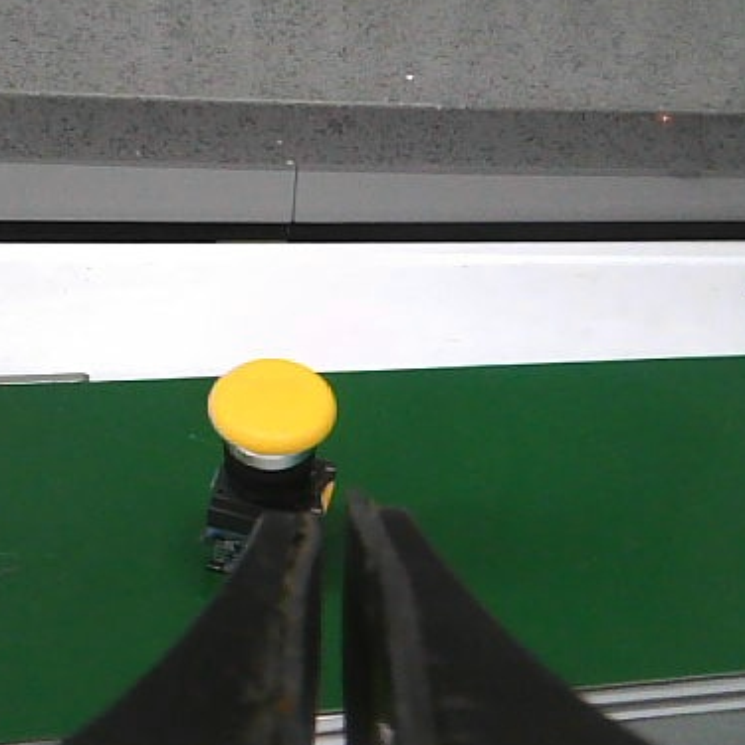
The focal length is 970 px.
* **front-most of the green conveyor belt, the yellow button:** The yellow button.
* **grip width for the yellow button:** 1.5 inches.
* **distance between the green conveyor belt at pixel (704,514) and the yellow button at pixel (272,405):** 7.1 inches.
